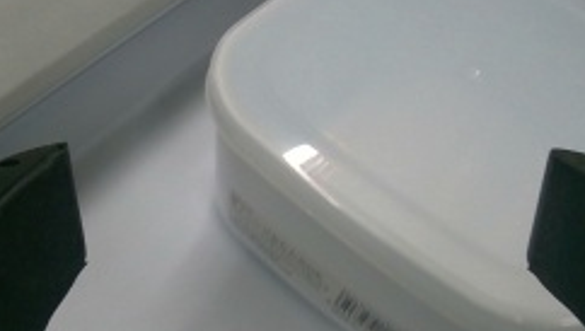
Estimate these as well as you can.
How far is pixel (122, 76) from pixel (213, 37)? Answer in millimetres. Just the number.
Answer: 45
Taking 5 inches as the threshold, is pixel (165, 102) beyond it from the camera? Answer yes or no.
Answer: Yes
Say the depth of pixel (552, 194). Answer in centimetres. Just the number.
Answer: 9
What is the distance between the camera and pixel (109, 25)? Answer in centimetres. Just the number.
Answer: 20
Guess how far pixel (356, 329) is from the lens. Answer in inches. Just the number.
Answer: 6
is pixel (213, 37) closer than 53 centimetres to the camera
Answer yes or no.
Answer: Yes
